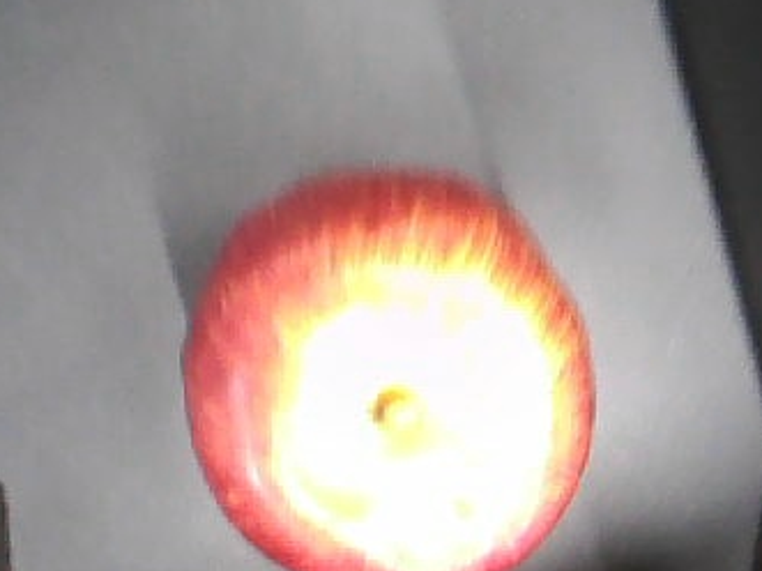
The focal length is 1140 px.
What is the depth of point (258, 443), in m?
0.187
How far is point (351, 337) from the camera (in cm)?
18.6
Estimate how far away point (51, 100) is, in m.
0.243
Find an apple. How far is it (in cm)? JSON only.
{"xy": [387, 353], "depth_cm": 18.7}
